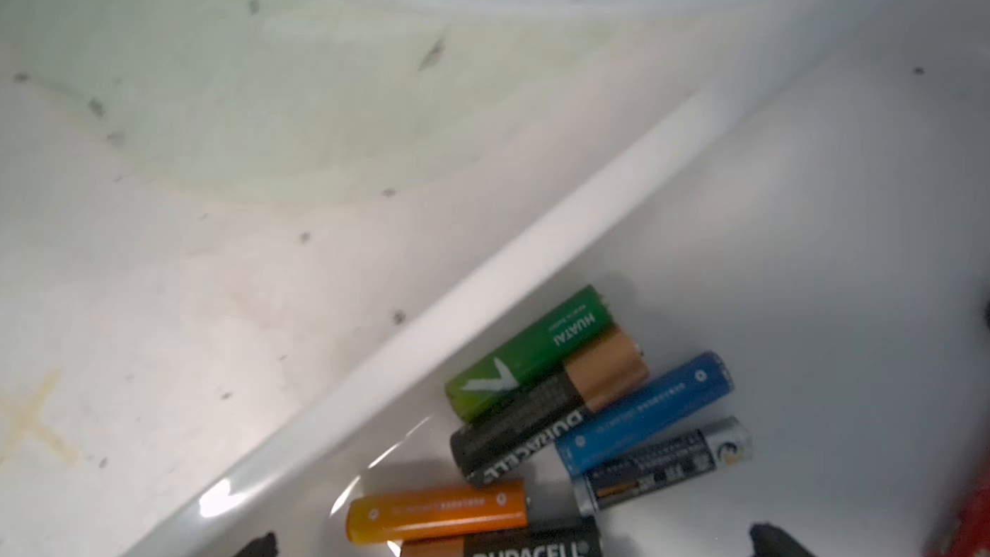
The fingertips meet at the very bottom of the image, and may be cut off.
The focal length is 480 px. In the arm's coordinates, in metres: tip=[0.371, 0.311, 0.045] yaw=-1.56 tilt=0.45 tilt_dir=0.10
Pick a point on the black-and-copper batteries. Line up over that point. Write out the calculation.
Black-and-copper batteries: at (512, 556)
Where the gripper would land: (503, 497)
Offset right in the picture ≈ 0.003 m
Offset up in the picture ≈ -0.012 m
Picture right, in the arm's axes = (cos(yaw), sin(yaw)) = (cos(-1.56), sin(-1.56)) = (0.011, -1.000)
Picture up, in the arm's axes = (-sin(yaw), cos(yaw)) = (1.000, 0.011)
Move = offset right × picture right + offset up × picture up = 0.003 × (0.011, -1.000) + (-0.012) × (1.000, 0.011) = (-0.012, -0.003) m
New position = tip + move = (0.371, 0.311) + (-0.012, -0.003) = (0.359, 0.308) m
Distance to move = √((-0.012)² + (-0.003)²) = 0.012 m
Lined up before moving (within 0.02 m)? 0.012 < 0.02, so yes
